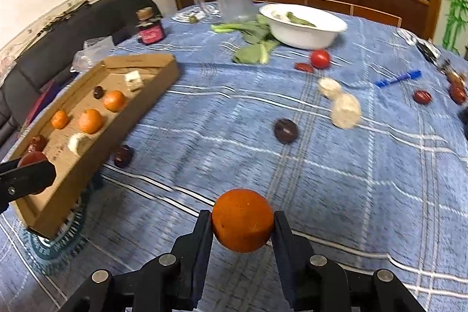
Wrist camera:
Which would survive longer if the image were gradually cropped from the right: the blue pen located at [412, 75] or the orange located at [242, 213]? the orange
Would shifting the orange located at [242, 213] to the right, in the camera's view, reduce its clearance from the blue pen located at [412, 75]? yes
